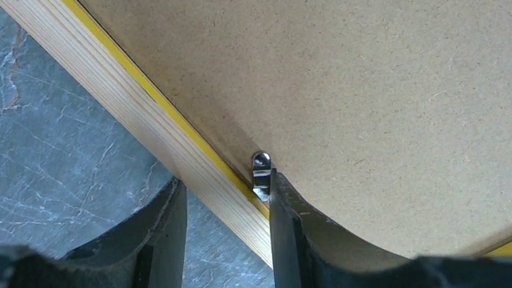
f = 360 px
Looking through the camera, the small metal clip located at (260, 157) is about 0.148 m away.
The plain brown backing board located at (371, 57) lies ahead of the gripper tips, along the gripper axis, by 0.024 m.
The left-right offset of the plain brown backing board located at (371, 57) with respect to the end effector is 0.052 m to the right.
The lateral move that lines the hand up with the small metal clip located at (260, 157) is 0.013 m to the right.
